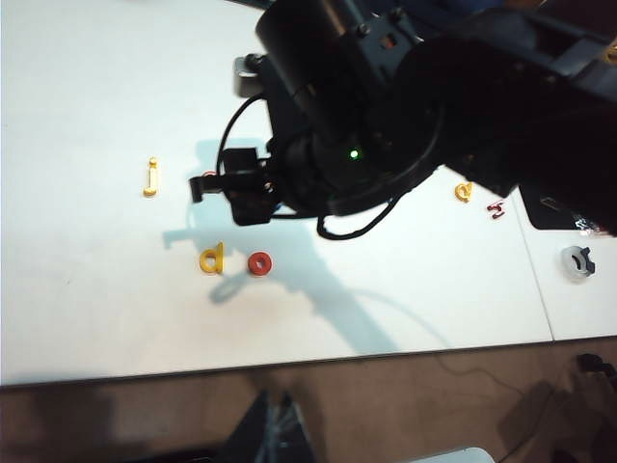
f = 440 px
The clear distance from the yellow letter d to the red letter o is 1.0 inches.
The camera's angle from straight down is 31°.
